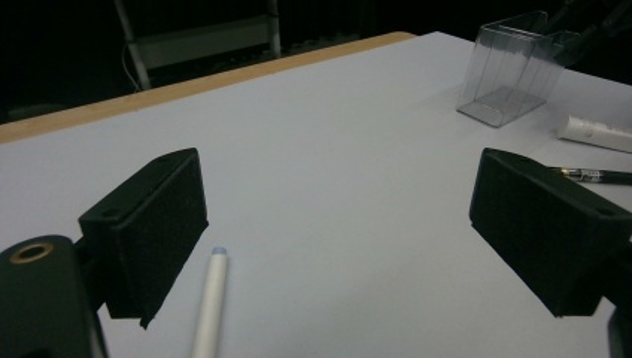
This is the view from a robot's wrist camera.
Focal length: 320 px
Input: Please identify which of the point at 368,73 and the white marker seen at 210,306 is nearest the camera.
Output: The white marker seen at 210,306, by the look of it.
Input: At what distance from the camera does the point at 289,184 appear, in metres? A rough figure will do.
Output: 0.30 metres from the camera.
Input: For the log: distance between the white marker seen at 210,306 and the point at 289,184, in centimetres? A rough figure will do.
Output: Approximately 13 centimetres.
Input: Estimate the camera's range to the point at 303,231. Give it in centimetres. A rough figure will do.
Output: The camera is 26 centimetres from the point at 303,231.
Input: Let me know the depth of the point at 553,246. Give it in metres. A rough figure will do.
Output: That's 0.07 metres.
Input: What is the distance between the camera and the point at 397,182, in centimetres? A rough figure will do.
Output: It's roughly 31 centimetres from the lens.
